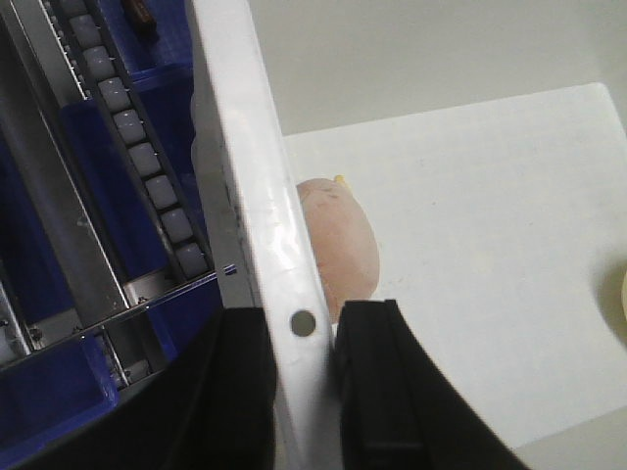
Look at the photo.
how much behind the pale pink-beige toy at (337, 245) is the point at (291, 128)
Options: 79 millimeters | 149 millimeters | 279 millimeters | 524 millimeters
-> 79 millimeters
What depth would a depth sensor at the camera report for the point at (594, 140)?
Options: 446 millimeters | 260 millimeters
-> 446 millimeters
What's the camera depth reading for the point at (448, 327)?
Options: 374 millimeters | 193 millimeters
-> 374 millimeters
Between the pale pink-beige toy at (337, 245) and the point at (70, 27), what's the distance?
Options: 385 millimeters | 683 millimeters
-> 385 millimeters
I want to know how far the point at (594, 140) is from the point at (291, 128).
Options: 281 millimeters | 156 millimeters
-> 281 millimeters
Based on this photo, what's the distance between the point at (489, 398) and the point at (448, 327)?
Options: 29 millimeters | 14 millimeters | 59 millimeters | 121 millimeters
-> 59 millimeters
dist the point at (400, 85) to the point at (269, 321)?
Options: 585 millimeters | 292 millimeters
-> 292 millimeters
